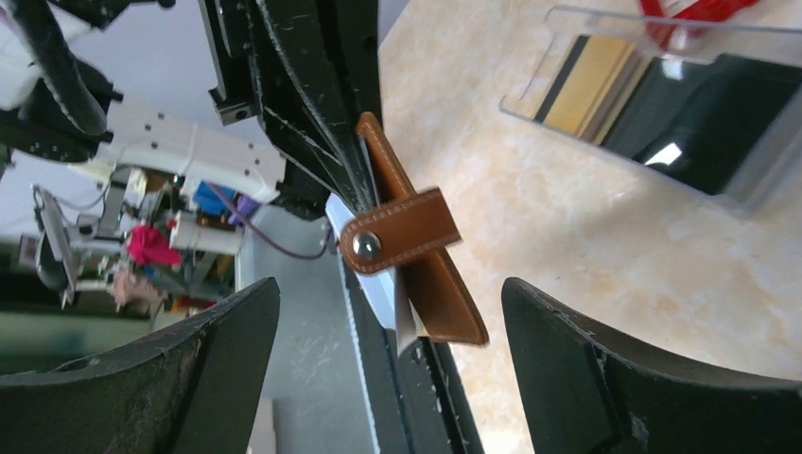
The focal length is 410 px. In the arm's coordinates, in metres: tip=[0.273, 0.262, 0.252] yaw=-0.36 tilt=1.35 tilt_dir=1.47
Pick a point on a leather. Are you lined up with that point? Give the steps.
Leather: at (413, 227)
Spot straight below the gripper: (428, 293)
Offset right in the image ≈ 0.017 m (measured in the arm's xy plane; from this camera angle, the point appears left of the landing spot)
Offset up in the image ≈ 0.018 m
Image right, in the arm's axes = (cos(yaw), sin(yaw)) = (cos(-0.36), sin(-0.36)) = (0.936, -0.352)
Image up, in the arm's axes = (-sin(yaw), cos(yaw)) = (0.352, 0.936)
Move = offset right × image right + offset up × image up = 0.017 × (0.936, -0.352) + 0.018 × (0.352, 0.936) = (0.022, 0.011) m
Goal = tip + move = (0.273, 0.262) + (0.022, 0.011) = (0.295, 0.273) m
Length of the move = √(0.022² + 0.011²) = 0.025 m
Lined up (within 0.02 m)? 0.025 ≥ 0.02, so no
